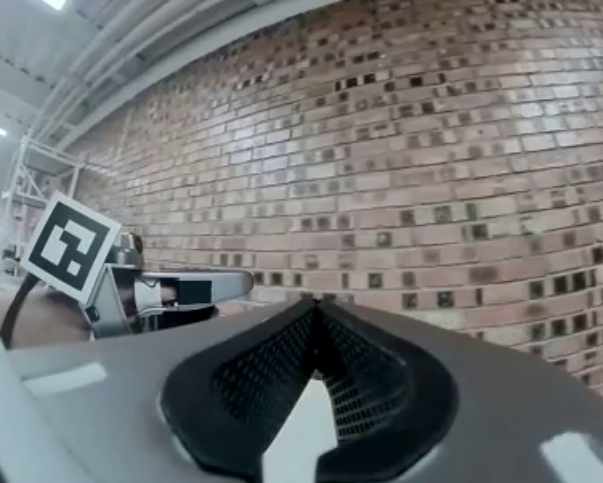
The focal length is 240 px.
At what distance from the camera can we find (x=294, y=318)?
0.098m

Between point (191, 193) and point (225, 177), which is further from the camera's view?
point (191, 193)

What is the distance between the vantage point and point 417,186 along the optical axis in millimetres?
663

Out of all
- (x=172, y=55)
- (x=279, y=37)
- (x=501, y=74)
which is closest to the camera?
(x=501, y=74)

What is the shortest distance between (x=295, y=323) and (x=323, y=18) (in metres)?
1.375

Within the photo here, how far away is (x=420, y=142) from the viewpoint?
0.663m

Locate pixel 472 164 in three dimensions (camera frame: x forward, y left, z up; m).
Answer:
(0.592, -0.509, 0.209)

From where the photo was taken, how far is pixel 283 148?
2.909 ft

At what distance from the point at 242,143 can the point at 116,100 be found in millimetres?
2027

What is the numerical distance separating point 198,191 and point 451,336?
1.157 metres

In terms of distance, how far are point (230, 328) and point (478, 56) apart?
1057mm

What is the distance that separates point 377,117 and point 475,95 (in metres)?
0.350

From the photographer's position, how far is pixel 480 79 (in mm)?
572

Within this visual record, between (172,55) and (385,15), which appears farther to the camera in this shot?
(172,55)

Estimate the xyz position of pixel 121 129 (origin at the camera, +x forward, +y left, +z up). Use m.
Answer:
(1.622, 1.530, 0.850)

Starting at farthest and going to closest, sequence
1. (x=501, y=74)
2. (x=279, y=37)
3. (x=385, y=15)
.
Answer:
(x=279, y=37)
(x=385, y=15)
(x=501, y=74)

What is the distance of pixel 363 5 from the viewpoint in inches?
30.89

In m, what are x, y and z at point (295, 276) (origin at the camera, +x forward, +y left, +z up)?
(0.816, 0.019, -0.118)

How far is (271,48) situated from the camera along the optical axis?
989mm

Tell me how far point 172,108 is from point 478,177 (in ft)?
5.465

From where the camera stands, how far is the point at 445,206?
2.055 ft

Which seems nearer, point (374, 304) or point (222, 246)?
point (374, 304)

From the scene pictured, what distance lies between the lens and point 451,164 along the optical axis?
0.620 metres
